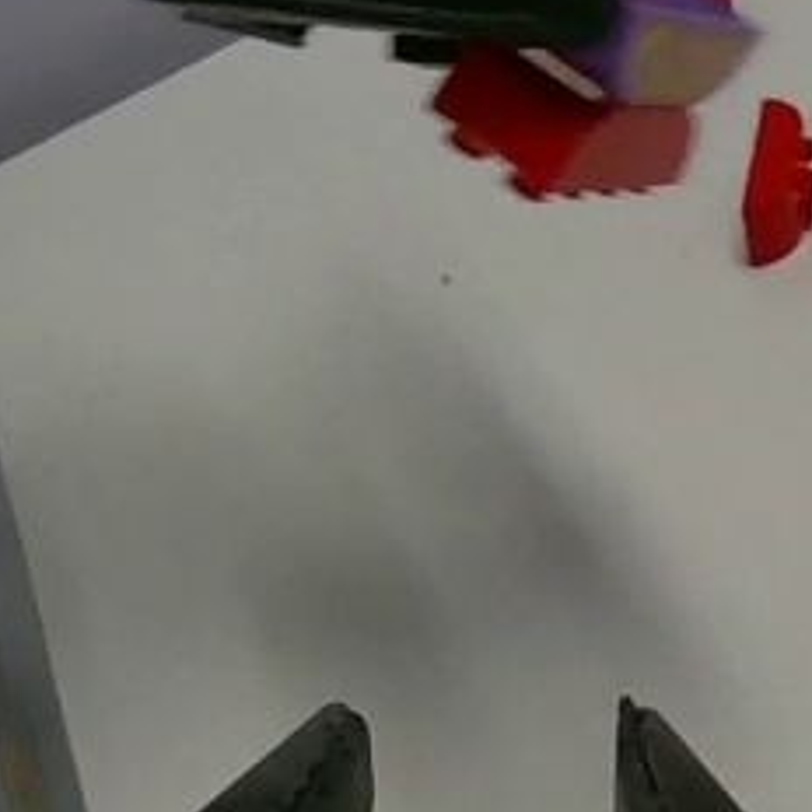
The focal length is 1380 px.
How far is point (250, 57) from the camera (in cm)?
72.2
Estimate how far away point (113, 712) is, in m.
0.504
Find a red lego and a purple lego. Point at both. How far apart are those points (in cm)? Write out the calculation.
Red lego: pixel (782, 166), depth ≈ 52.5 cm
Purple lego: pixel (673, 50), depth ≈ 26.8 cm
Difference in the image plane ≈ 8.6 cm
Depth difference = 52.5 - 26.8 = 25.7 cm
Straight-line distance = sqrt(difference in the image plane^2 + depth difference^2) = sqrt(8.6^2 + 25.7^2) = 27.1 cm
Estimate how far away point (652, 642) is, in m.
0.460
